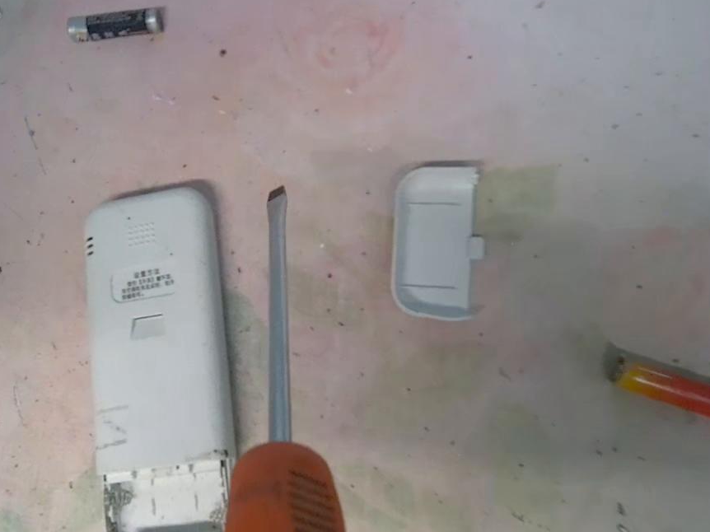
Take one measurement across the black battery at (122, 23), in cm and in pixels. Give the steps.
True span ≈ 4.6 cm
Edges: (67, 30), (164, 19)
Span in pixels = √((164 − 67)² + (30 − 19)²) = 98 px
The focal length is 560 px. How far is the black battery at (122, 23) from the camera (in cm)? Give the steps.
Distance from the camera = focal length × true span ÷ span in pixels = 560 × 4.6 ÷ 98 = 26.3 cm
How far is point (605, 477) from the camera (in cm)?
20.1
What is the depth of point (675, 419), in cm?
20.0
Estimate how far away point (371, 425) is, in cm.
21.7
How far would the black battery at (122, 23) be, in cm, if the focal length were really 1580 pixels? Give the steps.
Distance from the camera = focal length × true span ÷ span in pixels = 1580 × 4.6 ÷ 98 = 74.2 cm
